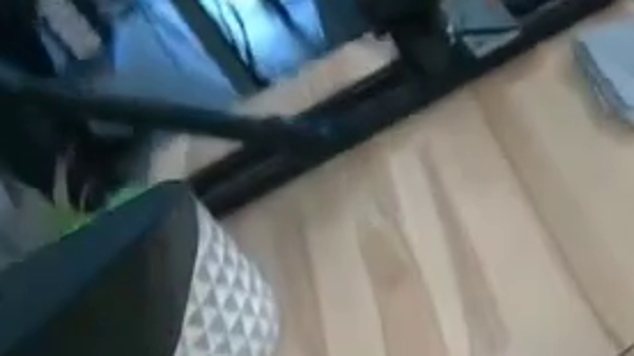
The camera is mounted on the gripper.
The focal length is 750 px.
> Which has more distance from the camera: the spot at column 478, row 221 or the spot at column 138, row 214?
spot at column 478, row 221
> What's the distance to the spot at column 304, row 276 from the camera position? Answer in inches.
24.5
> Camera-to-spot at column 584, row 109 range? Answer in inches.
23.1
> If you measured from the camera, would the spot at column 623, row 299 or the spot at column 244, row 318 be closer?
spot at column 623, row 299
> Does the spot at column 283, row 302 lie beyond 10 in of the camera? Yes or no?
Yes
